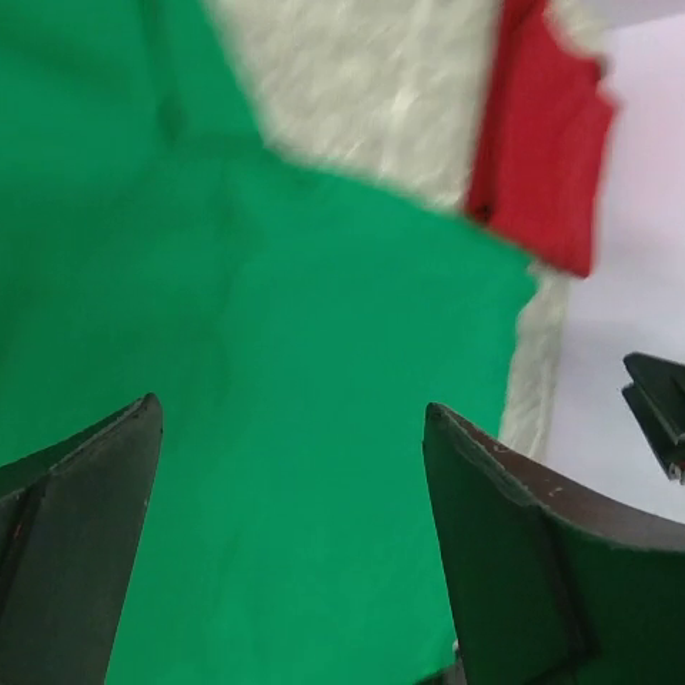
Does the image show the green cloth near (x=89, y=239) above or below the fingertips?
Above
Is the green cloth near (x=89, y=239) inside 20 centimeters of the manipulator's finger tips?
Yes
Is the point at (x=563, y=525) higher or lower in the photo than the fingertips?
Lower
